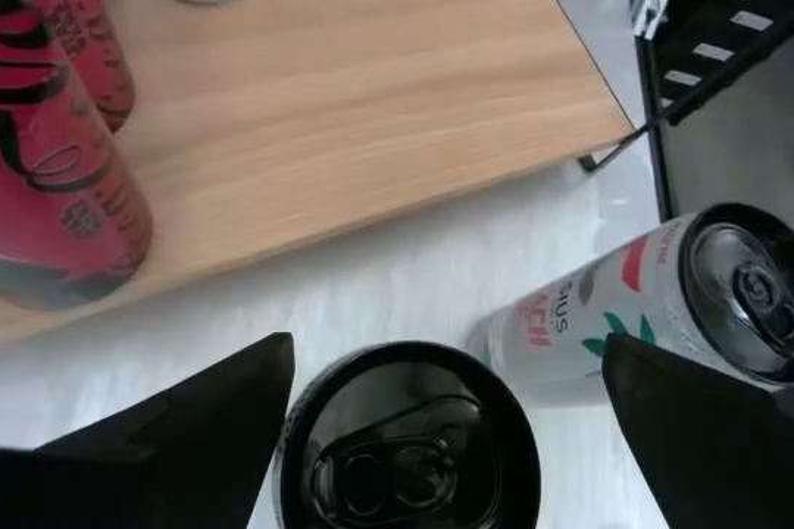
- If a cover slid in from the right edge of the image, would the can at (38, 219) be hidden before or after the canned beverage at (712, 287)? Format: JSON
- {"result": "after"}
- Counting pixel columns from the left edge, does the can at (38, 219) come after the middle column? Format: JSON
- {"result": "no"}
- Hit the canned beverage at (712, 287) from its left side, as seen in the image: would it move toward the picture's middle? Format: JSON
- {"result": "no"}
